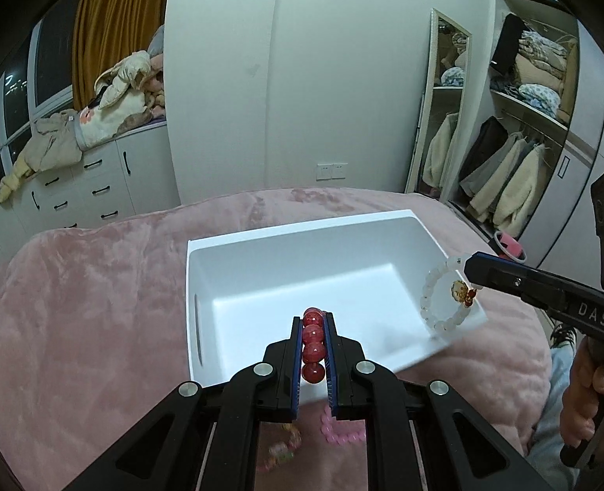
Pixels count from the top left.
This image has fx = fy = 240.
### From where this photo was taken, how far away is the point at pixel <501, 167> (millimetres)?
1101mm.

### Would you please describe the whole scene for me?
A black gripper holds a string of red beads over a white open container on a fluffy pink cover, with other beaded bracelets nearby. A second black gripper, held by a person on the right, has a pale beaded bracelet. Behind them are white cabinets piled with clothes, a mirror and an open wardrobe.

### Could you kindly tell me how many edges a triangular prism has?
Nine edges

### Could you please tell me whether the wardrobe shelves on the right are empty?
No, they hold folded fabrics and clothes.

